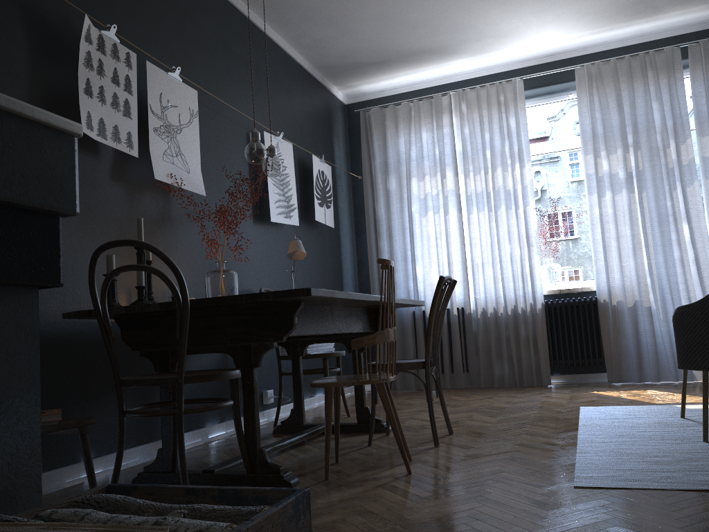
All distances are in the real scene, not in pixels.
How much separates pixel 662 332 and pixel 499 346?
4.33 feet

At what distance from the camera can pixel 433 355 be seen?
10.1 ft

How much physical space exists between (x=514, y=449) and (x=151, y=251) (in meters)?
1.75

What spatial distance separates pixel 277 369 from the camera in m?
4.46

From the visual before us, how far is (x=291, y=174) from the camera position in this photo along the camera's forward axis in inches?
189

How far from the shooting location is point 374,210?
6.01 meters

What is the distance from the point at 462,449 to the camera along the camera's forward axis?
9.19ft

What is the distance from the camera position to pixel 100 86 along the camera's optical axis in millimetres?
2903

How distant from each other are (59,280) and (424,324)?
15.9ft

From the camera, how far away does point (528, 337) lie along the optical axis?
5394 millimetres

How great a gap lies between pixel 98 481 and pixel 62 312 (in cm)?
75

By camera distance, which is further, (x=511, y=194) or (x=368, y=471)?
(x=511, y=194)

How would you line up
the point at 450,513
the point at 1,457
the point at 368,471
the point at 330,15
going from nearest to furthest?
the point at 1,457 < the point at 450,513 < the point at 368,471 < the point at 330,15

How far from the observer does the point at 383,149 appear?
6.02m

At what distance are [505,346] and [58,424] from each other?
4.09 m

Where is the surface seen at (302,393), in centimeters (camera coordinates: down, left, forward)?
(70, 31, 365)

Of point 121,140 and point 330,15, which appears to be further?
point 330,15

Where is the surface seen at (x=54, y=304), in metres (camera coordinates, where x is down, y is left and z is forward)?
(0.12, 1.29, 2.64)

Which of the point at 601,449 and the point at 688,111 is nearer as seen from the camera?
the point at 601,449

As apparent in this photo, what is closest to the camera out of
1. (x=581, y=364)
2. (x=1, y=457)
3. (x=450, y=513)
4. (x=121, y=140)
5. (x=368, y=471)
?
(x=1, y=457)

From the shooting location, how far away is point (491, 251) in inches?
219

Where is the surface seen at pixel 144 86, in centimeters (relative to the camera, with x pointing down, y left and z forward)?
(-103, 115, 335)

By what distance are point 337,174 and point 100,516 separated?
5349 mm
